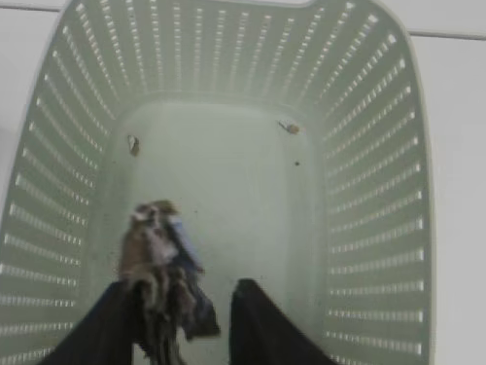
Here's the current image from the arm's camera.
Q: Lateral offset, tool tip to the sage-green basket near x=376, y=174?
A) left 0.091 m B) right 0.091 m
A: B) right 0.091 m
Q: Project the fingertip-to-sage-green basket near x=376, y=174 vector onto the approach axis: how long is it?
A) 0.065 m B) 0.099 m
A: B) 0.099 m
